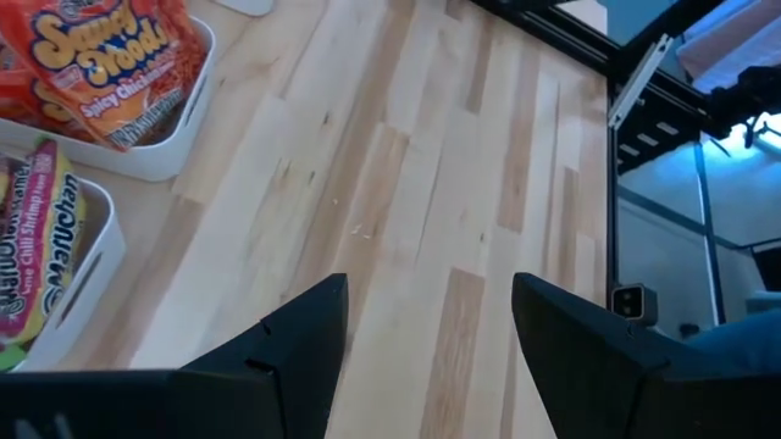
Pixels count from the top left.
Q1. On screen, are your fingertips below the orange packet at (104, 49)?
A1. yes

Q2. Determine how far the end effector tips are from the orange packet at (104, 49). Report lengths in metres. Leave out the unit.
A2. 0.299

